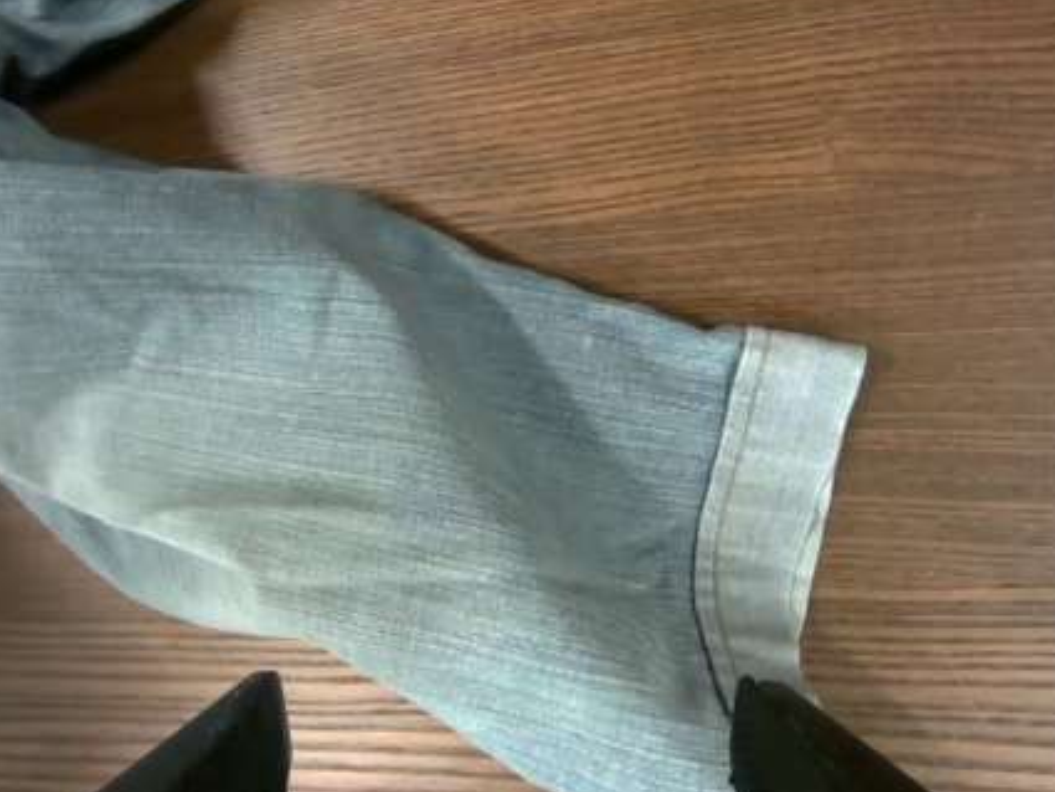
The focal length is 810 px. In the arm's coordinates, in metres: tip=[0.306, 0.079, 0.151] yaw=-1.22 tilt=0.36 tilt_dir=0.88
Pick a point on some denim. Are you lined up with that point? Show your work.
Denim: at (383, 450)
Spot straight below the gripper: (626, 470)
Offset right in the image ≈ -0.069 m
Offset up in the image ≈ 0.008 m
Image right, in the arm's axes = (cos(yaw), sin(yaw)) = (cos(-1.22), sin(-1.22)) = (0.344, -0.939)
Image up, in the arm's axes = (-sin(yaw), cos(yaw)) = (0.939, 0.344)
Move = offset right × image right + offset up × image up = -0.069 × (0.344, -0.939) + 0.008 × (0.939, 0.344) = (-0.016, 0.068) m
Target = tip + move = (0.306, 0.079) + (-0.016, 0.068) = (0.290, 0.147) m
Distance to move = √((-0.016)² + 0.068²) = 0.070 m
Lined up (within 0.02 m)? 0.070 ≥ 0.02, so no
